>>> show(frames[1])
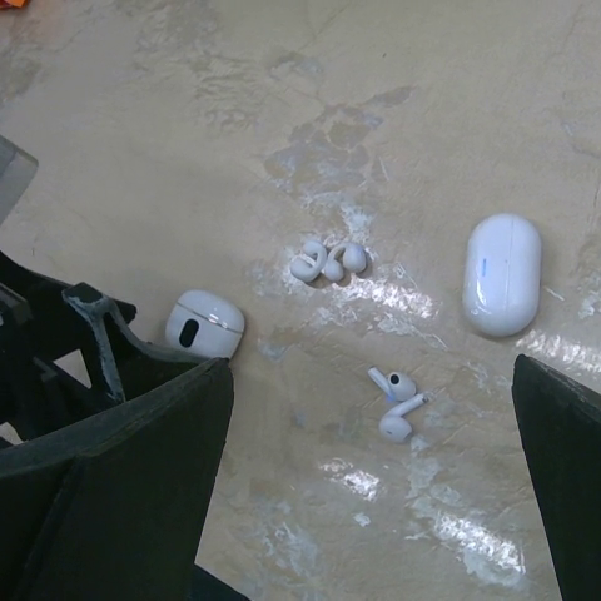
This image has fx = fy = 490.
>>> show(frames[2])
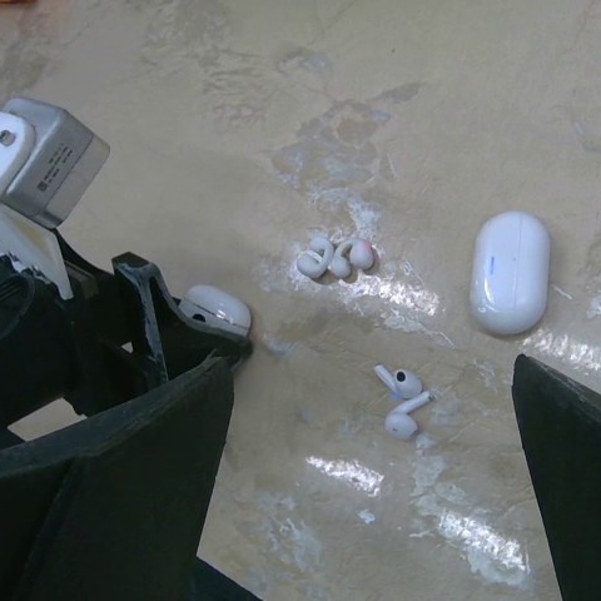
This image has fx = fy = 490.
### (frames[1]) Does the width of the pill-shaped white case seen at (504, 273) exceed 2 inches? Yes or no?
No

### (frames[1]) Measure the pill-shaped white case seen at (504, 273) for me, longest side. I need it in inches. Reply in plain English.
My estimate is 2.6 inches.

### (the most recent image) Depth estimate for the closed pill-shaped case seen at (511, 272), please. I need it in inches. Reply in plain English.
It's about 10.0 inches away.

